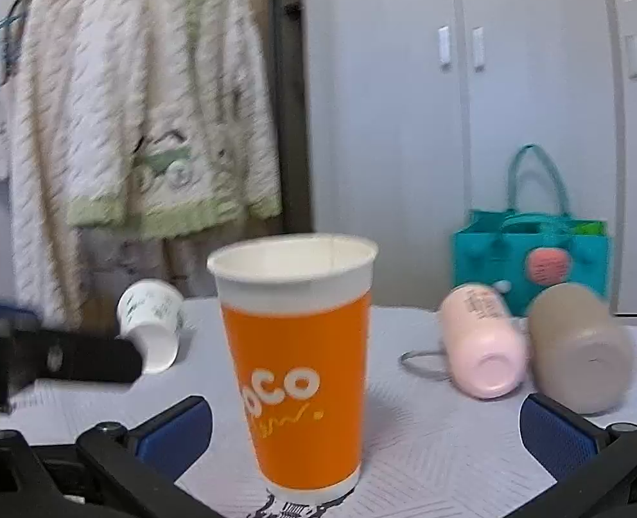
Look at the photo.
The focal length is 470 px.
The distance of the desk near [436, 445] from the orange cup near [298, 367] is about 5.1 inches.
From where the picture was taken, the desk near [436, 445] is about 11.1 inches away.
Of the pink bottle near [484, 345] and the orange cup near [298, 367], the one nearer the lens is the orange cup.
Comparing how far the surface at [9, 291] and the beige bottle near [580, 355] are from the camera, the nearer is the beige bottle near [580, 355].
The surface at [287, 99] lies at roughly 52.5 inches from the camera.
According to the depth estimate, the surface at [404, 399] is 13.6 inches from the camera.
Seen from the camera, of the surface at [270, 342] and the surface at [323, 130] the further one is the surface at [323, 130].
